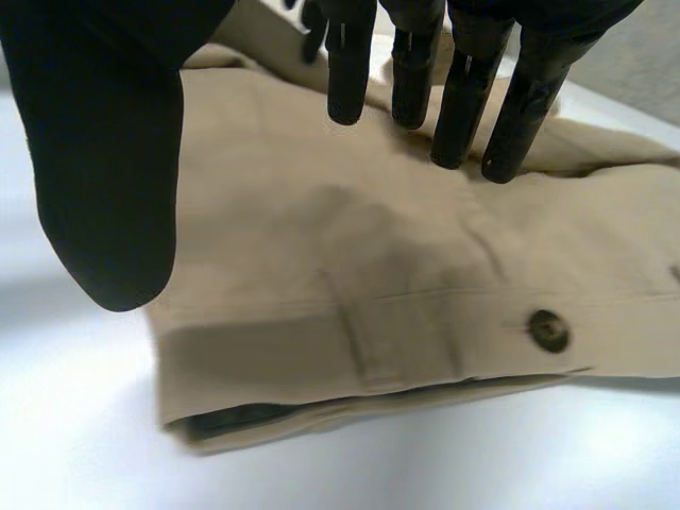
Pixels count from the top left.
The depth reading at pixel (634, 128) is 66.0 cm.
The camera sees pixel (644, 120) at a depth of 67.8 cm.
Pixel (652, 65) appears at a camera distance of 68.9 cm.
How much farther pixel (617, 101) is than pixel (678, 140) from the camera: 10.9 cm.
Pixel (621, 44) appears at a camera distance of 72.5 cm.
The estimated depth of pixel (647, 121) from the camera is 67.8 cm.
